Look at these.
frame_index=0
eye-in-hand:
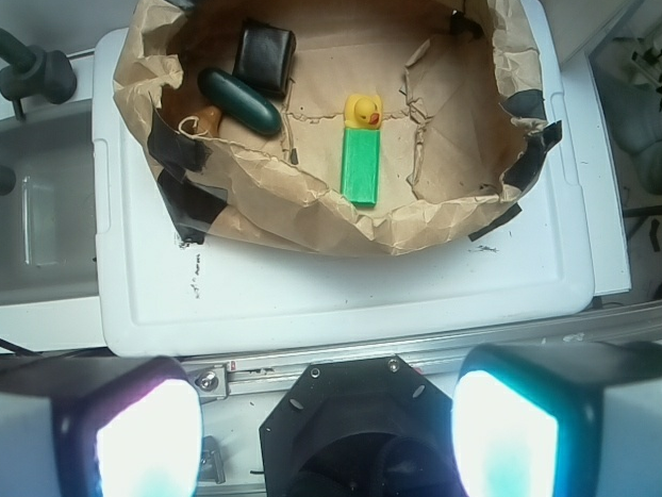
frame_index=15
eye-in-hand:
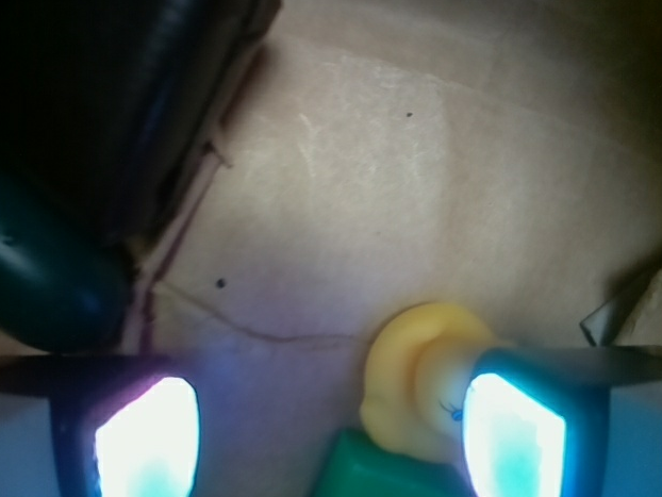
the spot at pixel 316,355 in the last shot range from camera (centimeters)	7.7
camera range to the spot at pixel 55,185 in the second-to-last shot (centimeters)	35.5
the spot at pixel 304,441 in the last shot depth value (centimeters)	7.7
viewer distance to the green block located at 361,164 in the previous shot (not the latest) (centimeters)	28.4
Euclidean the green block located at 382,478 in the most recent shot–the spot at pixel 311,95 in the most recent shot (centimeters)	8.1
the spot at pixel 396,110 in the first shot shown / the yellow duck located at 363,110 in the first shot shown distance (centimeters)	3.9
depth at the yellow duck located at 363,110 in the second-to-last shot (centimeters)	27.7
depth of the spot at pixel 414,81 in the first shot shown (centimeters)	29.7
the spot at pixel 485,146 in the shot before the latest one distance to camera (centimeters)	28.7
